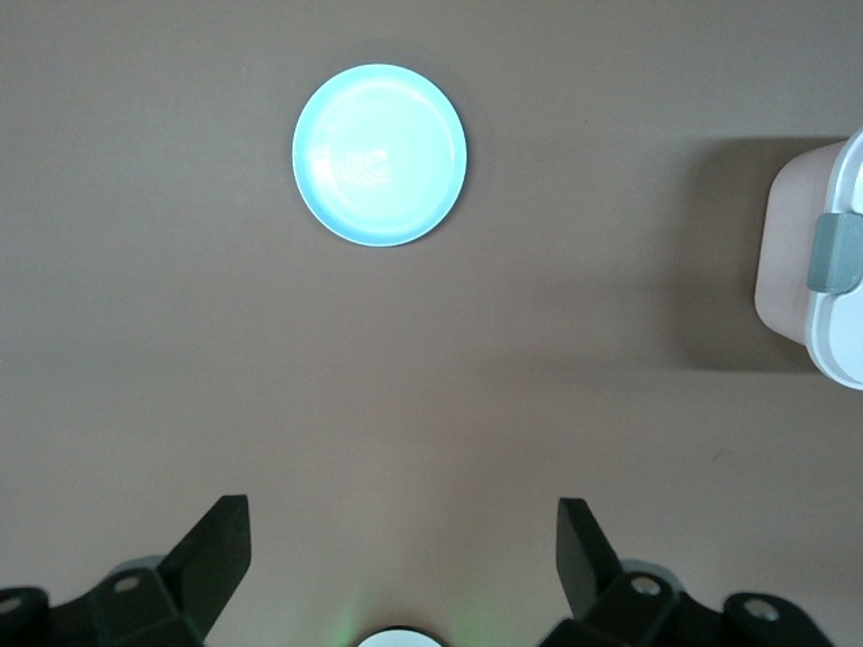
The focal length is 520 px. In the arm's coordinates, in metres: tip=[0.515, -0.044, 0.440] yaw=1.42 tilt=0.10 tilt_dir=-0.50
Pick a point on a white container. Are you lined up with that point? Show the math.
White container: at (811, 268)
Going straight down, the gripper lands at: (440, 313)
Error right in the image ≈ 0.319 m
Error up in the image ≈ 0.057 m
Image right, in the arm's axes = (cos(yaw), sin(yaw)) = (cos(1.42), sin(1.42)) = (0.150, 0.989)
Image up, in the arm's axes = (-sin(yaw), cos(yaw)) = (-0.989, 0.150)
Move = error right * image right + error up * image up = 0.319 * (0.150, 0.989) + 0.057 * (-0.989, 0.150) = (-0.009, 0.324) m
Goal = tip + move = (0.515, -0.044) + (-0.009, 0.324) = (0.506, 0.280) m
Length of the move = sqrt((-0.009)^2 + 0.324^2) = 0.324 m
Lined up (within 0.02 m)? 0.324 >= 0.02, so no
